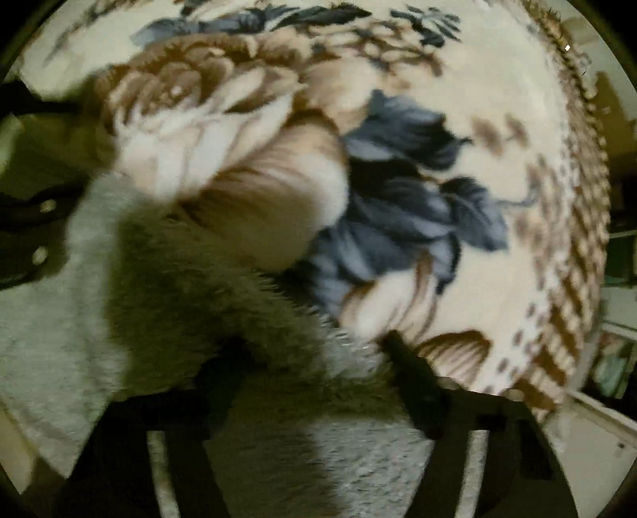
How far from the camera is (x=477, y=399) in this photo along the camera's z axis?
5.9cm

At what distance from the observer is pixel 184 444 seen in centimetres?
4.7

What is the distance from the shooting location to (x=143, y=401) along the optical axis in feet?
0.18

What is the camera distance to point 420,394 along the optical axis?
6.7 centimetres

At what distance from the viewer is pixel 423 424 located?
0.06 metres

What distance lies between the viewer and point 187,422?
0.175 ft

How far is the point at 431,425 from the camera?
0.186 feet

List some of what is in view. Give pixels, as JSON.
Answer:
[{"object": "pants", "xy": [191, 279]}, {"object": "cream blanket", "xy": [498, 80]}]
